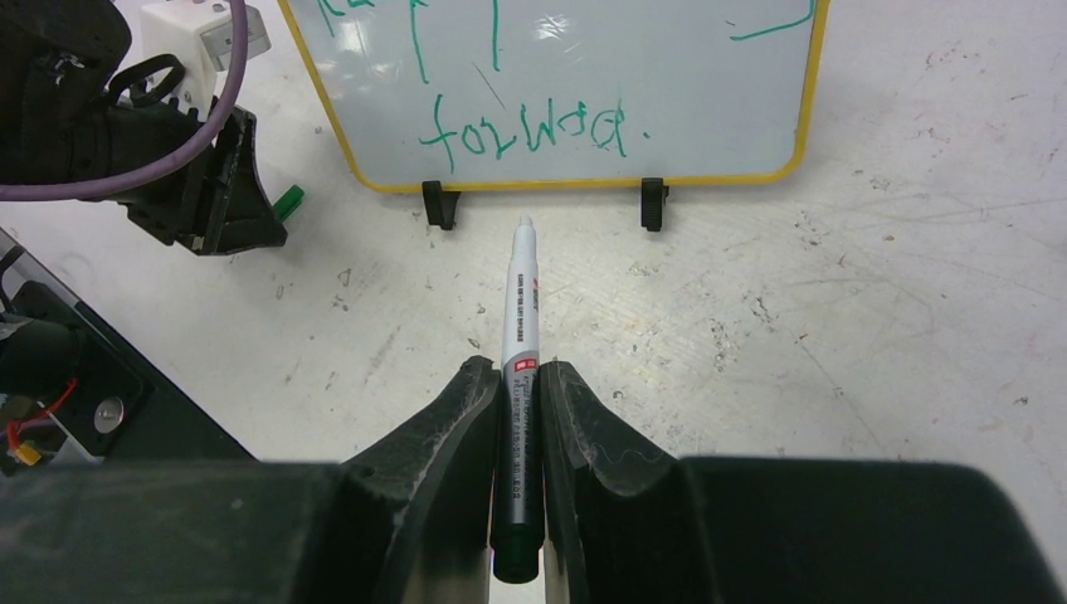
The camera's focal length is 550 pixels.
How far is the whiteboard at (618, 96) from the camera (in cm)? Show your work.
True span ≈ 29.7 cm
Opposite edges: (321, 96), (812, 96)
Span in the image = 812 − 321 = 491 px
Distance = focal length × true span ÷ span in the image = 550 × 29.7 ÷ 491 = 33.3 cm
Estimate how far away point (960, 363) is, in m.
0.293
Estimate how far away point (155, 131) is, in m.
0.313
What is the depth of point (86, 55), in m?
0.266
